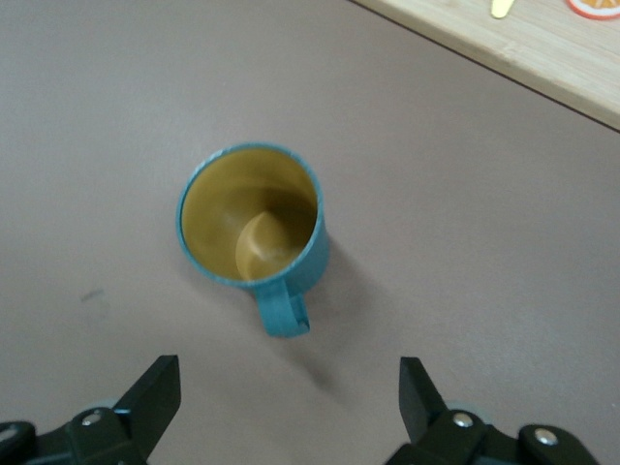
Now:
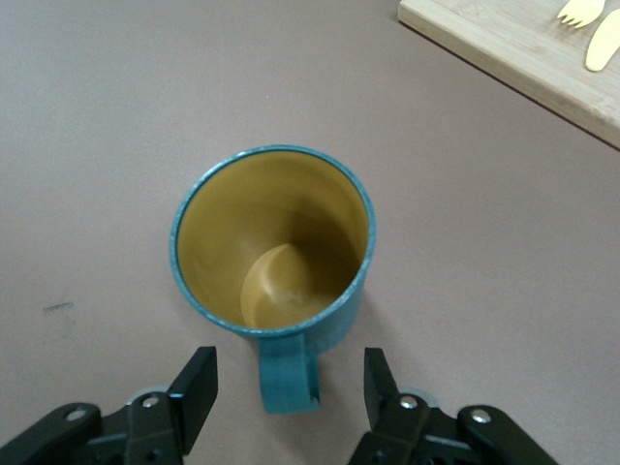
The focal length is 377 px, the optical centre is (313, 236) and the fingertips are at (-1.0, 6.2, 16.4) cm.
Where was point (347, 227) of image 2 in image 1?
[304, 192]
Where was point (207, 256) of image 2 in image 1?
[205, 235]
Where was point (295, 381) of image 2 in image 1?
[284, 313]
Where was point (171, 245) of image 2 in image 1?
[179, 233]
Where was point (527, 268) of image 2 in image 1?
[456, 198]
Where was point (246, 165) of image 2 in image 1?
[220, 163]
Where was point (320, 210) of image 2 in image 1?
[282, 184]
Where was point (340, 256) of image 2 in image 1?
[308, 214]
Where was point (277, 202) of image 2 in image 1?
[249, 185]
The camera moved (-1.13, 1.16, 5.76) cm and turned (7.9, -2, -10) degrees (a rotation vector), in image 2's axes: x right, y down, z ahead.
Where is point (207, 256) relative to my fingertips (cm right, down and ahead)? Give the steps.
Match in image 1: (205, 235)
Lens distortion: small
With the camera's turn undone = (205, 235) rotated by (-7.9, 2, 10) degrees = (216, 269)
Disparity in y = 269 − 256 = 13 px
Pixels from centre = 269 − 236 = 33 px
Depth = (focal length × move down − pixels from centre × move ahead) / disparity = (377 × 1.16 − 33 × 5.76) / 13 = (437.32 − 190.08) / 13 = 247.24 / 13 = 19.0 cm
Right of the camera = (x − centre x) × depth / focal length = (207 − 313) × 19.0 / 377 = -5.3 cm
Down from the camera = (y − centre y) × depth / focal length = (256 − 236) × 19.0 / 377 = 1.0 cm
Offset = (right, down, depth) − fingertips = (-5.3, 1.0, 19.0) − (-1.0, 6.2, 16.4) = (-4.3, -5.2, 2.6) cm
Between the fingers? no
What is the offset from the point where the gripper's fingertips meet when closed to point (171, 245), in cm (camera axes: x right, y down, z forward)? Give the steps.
Match in image 1: (179, 233)
Lens distortion: small
With the camera's turn undone = (179, 233) rotated by (-7.9, 2, 10) degrees = (191, 263)
Disparity in x = 191 − 171 = 20 px
Pixels from centre = 191 − 313 = -122 px
Depth = (focal length × move right − pixels from centre × move ahead) / disparity = (377 × (-1.13) − (-122) × 5.76) / 20 = (-426.01 − (-702.72)) / 20 = 276.71 / 20 = 13.8 cm
Right of the camera = (x − centre x) × depth / focal length = (171 − 313) × 13.8 / 377 = -5.2 cm
Down from the camera = (y − centre y) × depth / focal length = (245 − 236) × 13.8 / 377 = 0.3 cm
Offset = (right, down, depth) − fingertips = (-5.2, 0.3, 13.8) − (-1.0, 6.2, 16.4) = (-4.2, -5.9, -2.6) cm
Between the fingers? no
